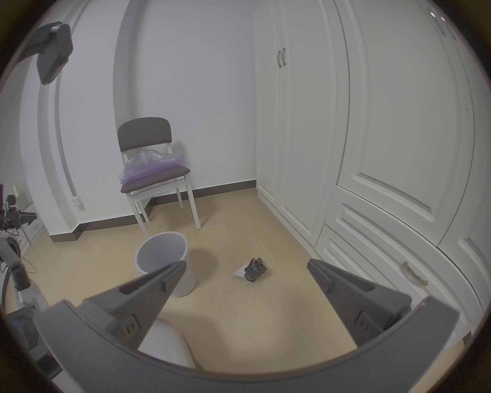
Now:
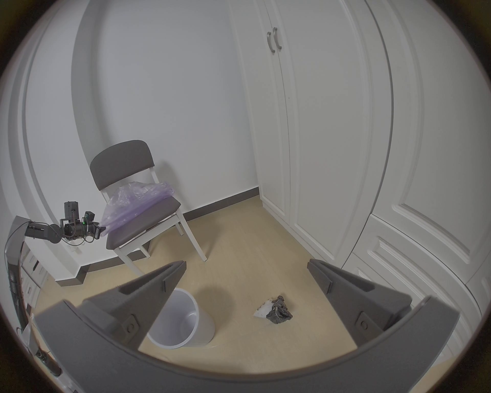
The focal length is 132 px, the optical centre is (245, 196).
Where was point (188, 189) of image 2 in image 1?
[195, 170]
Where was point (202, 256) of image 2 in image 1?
[197, 224]
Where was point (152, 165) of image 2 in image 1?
[170, 141]
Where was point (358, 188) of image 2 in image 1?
[327, 166]
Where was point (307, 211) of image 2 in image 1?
[291, 192]
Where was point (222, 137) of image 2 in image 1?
[232, 130]
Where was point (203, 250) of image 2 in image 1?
[200, 220]
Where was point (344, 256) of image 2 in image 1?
[318, 229]
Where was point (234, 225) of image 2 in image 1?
[229, 206]
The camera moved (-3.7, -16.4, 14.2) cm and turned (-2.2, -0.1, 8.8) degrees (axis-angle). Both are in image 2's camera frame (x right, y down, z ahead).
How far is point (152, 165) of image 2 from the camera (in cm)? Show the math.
Same point in image 1: (170, 141)
Lens distortion: too large to triangulate
Depth ≈ 72.8 cm
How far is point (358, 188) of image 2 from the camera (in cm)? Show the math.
Same point in image 1: (327, 166)
Lens distortion: too large to triangulate
Depth ≈ 32.1 cm
